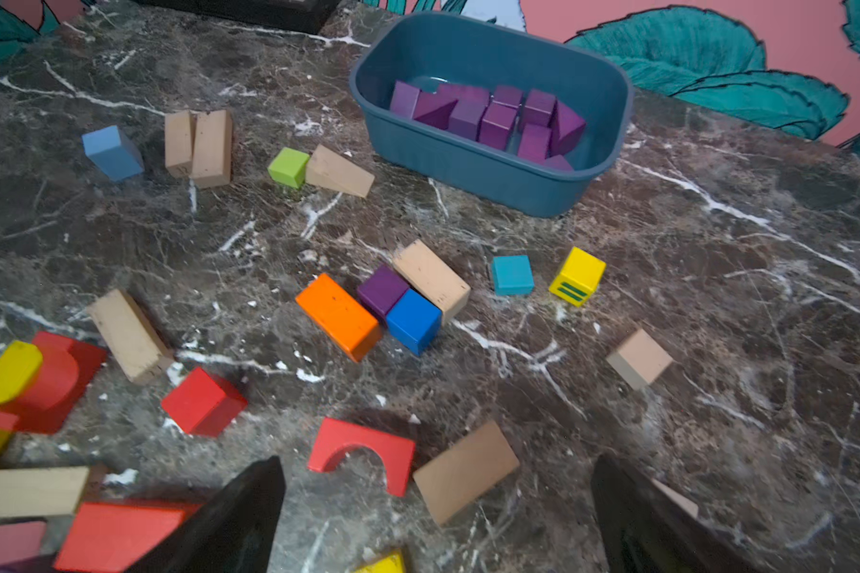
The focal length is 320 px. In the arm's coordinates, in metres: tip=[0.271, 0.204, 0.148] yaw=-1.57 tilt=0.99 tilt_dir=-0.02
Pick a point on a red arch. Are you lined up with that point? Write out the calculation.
Red arch: pixel (371, 439)
Going straight down, the gripper lands at: (428, 486)
Offset right in the picture: about -0.036 m
Offset up in the picture: about 0.023 m
Picture right, in the arm's axes = (cos(yaw), sin(yaw)) = (cos(-1.57), sin(-1.57)) = (0.001, -1.000)
Picture up, in the arm's axes = (-sin(yaw), cos(yaw)) = (1.000, 0.001)
Move = offset right * picture right + offset up * picture up = -0.036 * (0.001, -1.000) + 0.023 * (1.000, 0.001) = (0.023, 0.036) m
New position = tip + move = (0.271, 0.204) + (0.023, 0.036) = (0.294, 0.240) m
Distance to move = sqrt(0.023^2 + 0.036^2) = 0.043 m
Lined up (within 0.02 m)? 0.043 >= 0.02, so no
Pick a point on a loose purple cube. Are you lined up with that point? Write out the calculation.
Loose purple cube: pixel (383, 291)
Going straight down, the gripper lands at: (428, 486)
Offset right in the picture: about -0.036 m
Offset up in the picture: about 0.119 m
Picture right, in the arm's axes = (cos(yaw), sin(yaw)) = (cos(-1.57), sin(-1.57)) = (0.001, -1.000)
Picture up, in the arm's axes = (-sin(yaw), cos(yaw)) = (1.000, 0.001)
Move = offset right * picture right + offset up * picture up = -0.036 * (0.001, -1.000) + 0.119 * (1.000, 0.001) = (0.119, 0.036) m
New position = tip + move = (0.271, 0.204) + (0.119, 0.036) = (0.390, 0.240) m
Distance to move = sqrt(0.119^2 + 0.036^2) = 0.124 m
Lined up (within 0.02 m)? 0.124 >= 0.02, so no
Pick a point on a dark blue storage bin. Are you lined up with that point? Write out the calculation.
Dark blue storage bin: pixel (474, 169)
Going straight down, the gripper lands at: (428, 486)
Offset right in the picture: about 0.036 m
Offset up in the picture: about 0.229 m
Picture right, in the arm's axes = (cos(yaw), sin(yaw)) = (cos(-1.57), sin(-1.57)) = (0.001, -1.000)
Picture up, in the arm's axes = (-sin(yaw), cos(yaw)) = (1.000, 0.001)
Move = offset right * picture right + offset up * picture up = 0.036 * (0.001, -1.000) + 0.229 * (1.000, 0.001) = (0.229, -0.036) m
New position = tip + move = (0.271, 0.204) + (0.229, -0.036) = (0.500, 0.168) m
Distance to move = sqrt(0.229^2 + (-0.036)^2) = 0.232 m
Lined up (within 0.02 m)? 0.232 >= 0.02, so no
